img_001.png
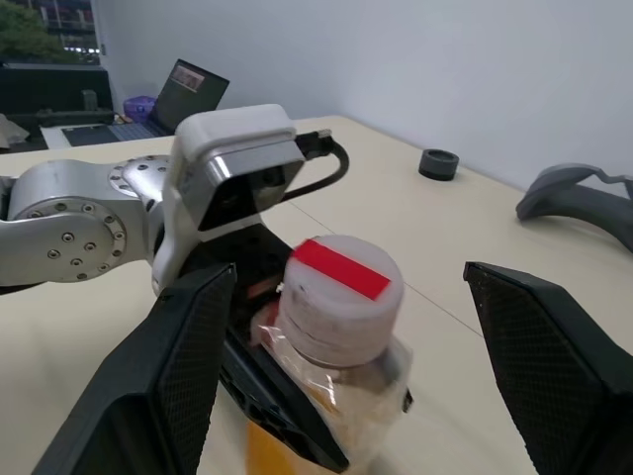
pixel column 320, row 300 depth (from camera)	11.9 centimeters
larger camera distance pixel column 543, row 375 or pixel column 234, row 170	pixel column 234, row 170
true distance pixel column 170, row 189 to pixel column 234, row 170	4.0 centimeters
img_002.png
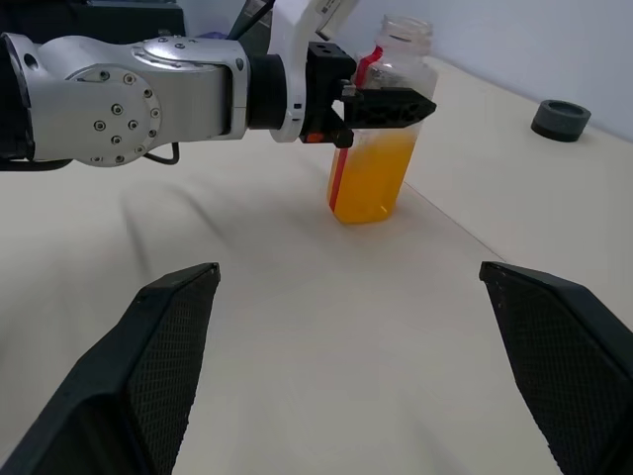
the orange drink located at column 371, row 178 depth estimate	31.2 centimeters
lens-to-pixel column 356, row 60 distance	26.2 centimeters
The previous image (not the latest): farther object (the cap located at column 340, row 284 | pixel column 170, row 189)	pixel column 170, row 189
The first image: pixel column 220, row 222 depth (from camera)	17.2 centimeters
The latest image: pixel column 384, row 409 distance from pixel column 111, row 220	25.1 centimeters
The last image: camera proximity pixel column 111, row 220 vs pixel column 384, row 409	pixel column 384, row 409
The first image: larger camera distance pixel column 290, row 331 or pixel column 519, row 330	pixel column 290, row 331
